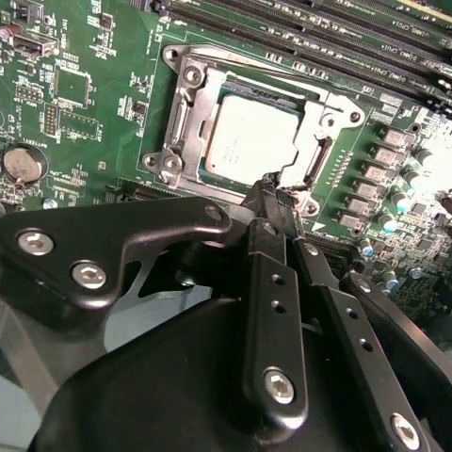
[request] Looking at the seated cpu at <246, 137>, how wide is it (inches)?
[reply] 1.7 inches
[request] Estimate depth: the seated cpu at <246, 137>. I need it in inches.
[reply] 7.3 inches
